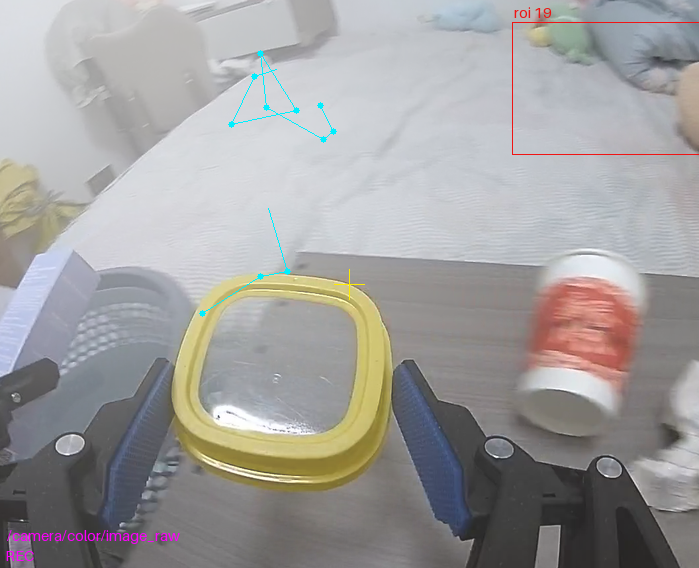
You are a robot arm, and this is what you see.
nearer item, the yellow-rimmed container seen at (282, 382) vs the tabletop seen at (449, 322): the yellow-rimmed container
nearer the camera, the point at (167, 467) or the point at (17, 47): the point at (167, 467)
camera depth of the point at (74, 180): 141.1 cm
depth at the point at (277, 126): 82.7 cm
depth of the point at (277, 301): 13.1 cm
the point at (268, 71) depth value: 123.2 cm
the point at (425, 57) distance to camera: 105.4 cm
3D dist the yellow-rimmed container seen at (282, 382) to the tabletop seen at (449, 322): 17.2 cm
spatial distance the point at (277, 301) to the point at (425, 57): 116.9 cm
